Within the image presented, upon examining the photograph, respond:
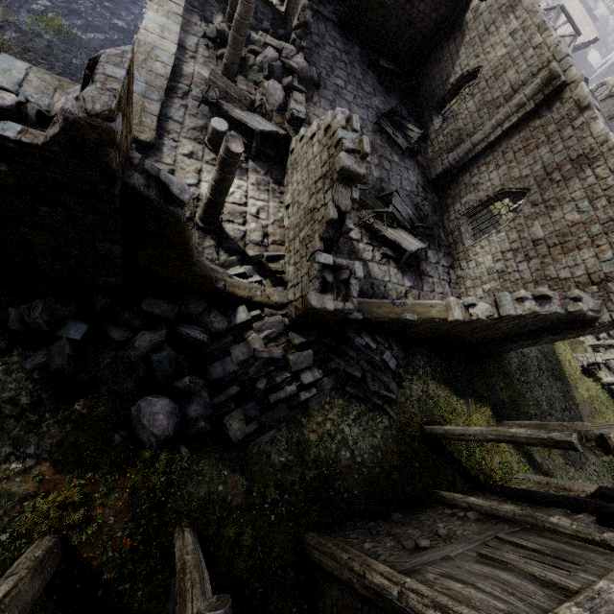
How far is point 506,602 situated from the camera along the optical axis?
4652mm

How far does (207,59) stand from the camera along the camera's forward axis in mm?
12711

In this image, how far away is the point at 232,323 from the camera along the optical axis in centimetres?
816

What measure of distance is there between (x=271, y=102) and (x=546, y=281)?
44.4 feet

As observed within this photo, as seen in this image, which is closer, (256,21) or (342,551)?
(342,551)

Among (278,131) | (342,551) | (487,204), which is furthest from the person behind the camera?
(487,204)

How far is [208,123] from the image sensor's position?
37.9 ft

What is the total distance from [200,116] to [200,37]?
4515 mm

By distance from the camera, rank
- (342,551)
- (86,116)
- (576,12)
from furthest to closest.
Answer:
(576,12), (342,551), (86,116)

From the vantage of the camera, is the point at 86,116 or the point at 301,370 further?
the point at 301,370

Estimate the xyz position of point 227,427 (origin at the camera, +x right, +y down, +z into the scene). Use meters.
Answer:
(-1.95, 2.97, 7.58)

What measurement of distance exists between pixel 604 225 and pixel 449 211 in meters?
7.01

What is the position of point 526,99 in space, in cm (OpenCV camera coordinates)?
(956, -906, 1339)

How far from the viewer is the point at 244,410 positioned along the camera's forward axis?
7.91 metres

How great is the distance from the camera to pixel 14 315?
6348 millimetres

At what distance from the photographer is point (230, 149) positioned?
7.28 m

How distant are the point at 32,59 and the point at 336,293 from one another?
11715 millimetres

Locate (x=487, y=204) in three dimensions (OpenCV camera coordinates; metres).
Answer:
(8.86, -5.01, 15.05)

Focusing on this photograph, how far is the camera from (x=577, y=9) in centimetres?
4875

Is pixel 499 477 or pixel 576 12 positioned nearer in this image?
pixel 499 477

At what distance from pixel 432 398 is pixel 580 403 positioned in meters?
11.8

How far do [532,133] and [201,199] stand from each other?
14300 mm

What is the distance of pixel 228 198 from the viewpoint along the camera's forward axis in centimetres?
1082
